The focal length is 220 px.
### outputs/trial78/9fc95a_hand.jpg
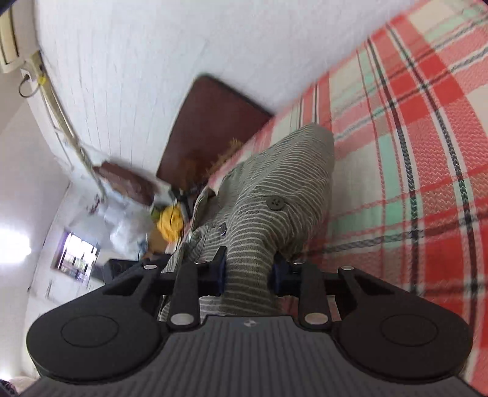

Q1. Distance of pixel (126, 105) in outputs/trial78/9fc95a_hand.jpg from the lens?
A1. approx. 75.5 cm

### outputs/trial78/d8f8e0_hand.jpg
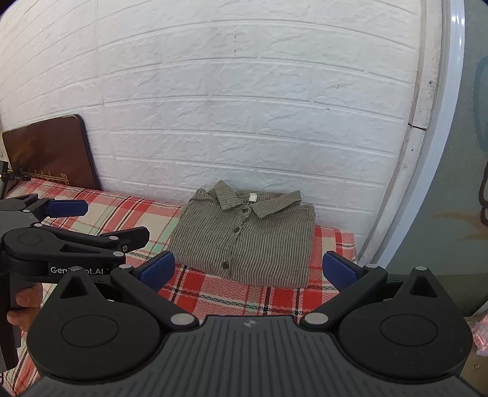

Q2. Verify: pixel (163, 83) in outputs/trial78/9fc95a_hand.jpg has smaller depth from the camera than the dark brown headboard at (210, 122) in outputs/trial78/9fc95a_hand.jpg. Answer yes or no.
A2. yes

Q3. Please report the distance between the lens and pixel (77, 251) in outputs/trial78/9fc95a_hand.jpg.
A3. approx. 219.3 cm

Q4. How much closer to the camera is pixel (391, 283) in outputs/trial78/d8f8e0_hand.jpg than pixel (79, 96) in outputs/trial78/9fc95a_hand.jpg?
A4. 66.5 cm

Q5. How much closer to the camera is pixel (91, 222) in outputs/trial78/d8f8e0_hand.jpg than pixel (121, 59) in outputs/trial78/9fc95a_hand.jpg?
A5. 7.4 cm

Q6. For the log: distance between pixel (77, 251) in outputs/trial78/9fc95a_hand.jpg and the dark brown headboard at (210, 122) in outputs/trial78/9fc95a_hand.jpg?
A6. approx. 265.1 cm

